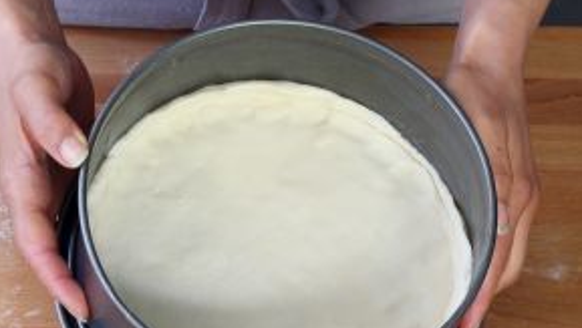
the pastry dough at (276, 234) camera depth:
124.7cm.
